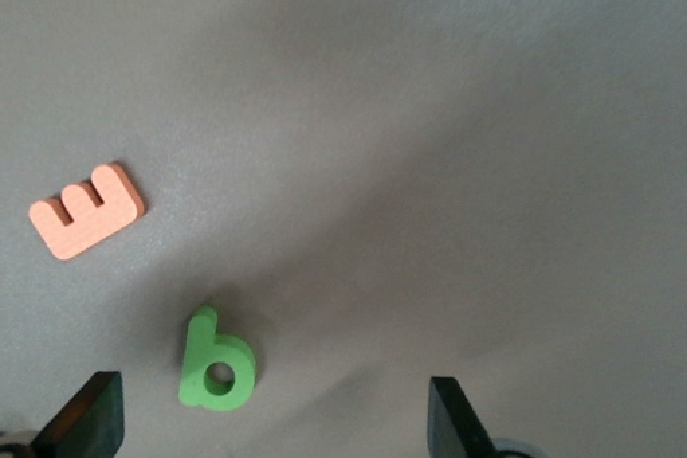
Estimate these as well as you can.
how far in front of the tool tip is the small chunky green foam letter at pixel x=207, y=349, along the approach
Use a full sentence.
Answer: The along-axis distance from the fingertips to the small chunky green foam letter at pixel x=207, y=349 works out to 0.008 m.
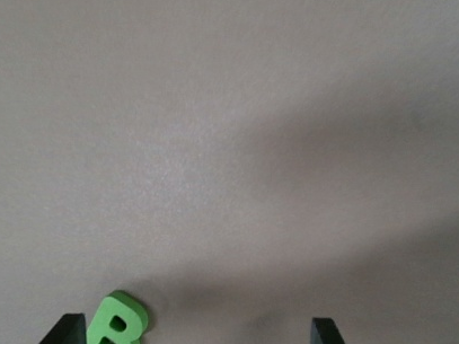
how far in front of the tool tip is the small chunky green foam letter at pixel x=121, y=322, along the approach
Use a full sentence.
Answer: The along-axis distance from the fingertips to the small chunky green foam letter at pixel x=121, y=322 works out to 0.036 m.
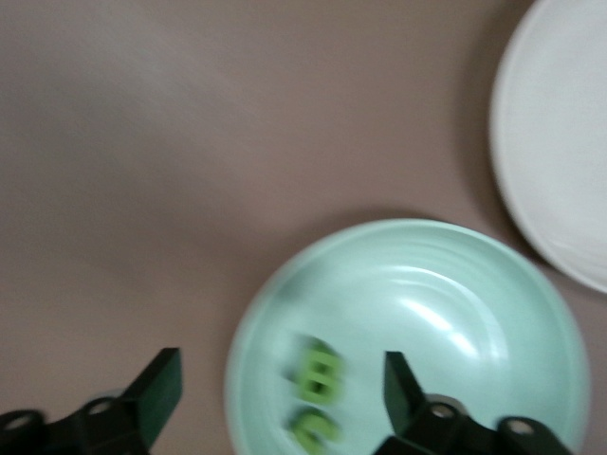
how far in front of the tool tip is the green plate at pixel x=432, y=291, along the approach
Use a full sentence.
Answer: The along-axis distance from the fingertips to the green plate at pixel x=432, y=291 works out to 0.061 m.
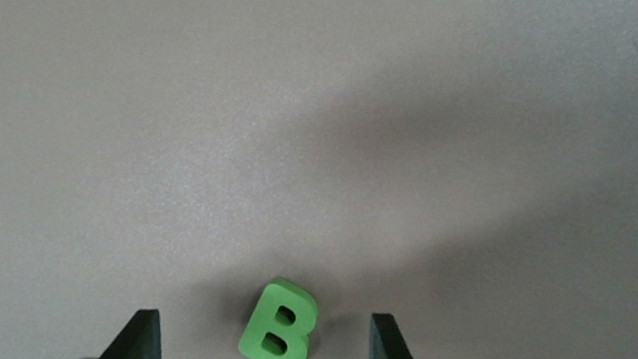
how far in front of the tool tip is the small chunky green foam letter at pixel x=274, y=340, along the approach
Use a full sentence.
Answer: The along-axis distance from the fingertips to the small chunky green foam letter at pixel x=274, y=340 works out to 0.010 m.
